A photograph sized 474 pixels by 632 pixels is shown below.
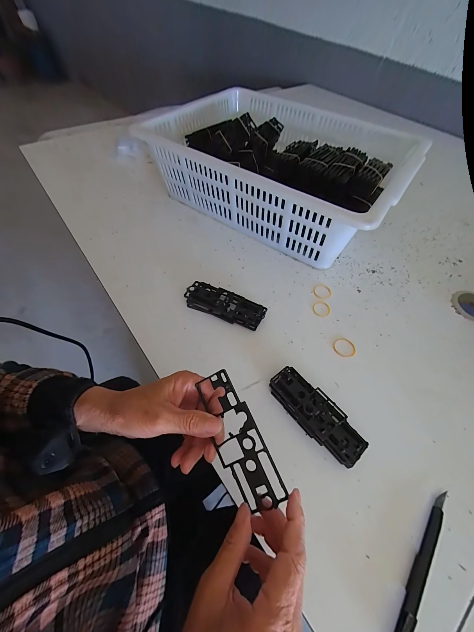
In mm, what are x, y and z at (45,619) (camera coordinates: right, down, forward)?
(-138, 219, 177)

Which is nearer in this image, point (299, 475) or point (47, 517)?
point (47, 517)

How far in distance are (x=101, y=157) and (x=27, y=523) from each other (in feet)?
2.707

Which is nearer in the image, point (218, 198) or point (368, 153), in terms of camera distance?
point (218, 198)

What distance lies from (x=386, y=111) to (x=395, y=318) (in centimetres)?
130.5

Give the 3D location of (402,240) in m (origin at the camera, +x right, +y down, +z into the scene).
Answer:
(0.356, -0.162, 0.528)

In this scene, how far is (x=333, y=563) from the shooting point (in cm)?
24.0

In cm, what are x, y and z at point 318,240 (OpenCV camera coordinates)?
(13.7, -12.6, 41.2)

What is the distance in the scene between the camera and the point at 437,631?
0.215m

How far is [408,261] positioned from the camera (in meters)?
0.495

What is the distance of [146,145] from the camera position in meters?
0.626

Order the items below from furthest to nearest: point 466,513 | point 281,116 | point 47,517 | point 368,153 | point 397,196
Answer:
point 281,116
point 368,153
point 397,196
point 466,513
point 47,517

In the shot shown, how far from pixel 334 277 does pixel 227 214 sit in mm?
248

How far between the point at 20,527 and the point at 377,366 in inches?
16.06

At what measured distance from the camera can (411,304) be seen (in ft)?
1.417

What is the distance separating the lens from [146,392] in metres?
0.235

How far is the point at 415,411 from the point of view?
325mm

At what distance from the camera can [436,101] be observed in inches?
37.37

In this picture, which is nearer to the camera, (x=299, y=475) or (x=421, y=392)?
(x=299, y=475)

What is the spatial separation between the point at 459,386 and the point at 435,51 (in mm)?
1183

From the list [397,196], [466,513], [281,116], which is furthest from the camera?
[281,116]

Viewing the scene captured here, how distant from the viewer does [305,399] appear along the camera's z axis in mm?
303

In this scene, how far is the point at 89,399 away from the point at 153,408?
0.072m
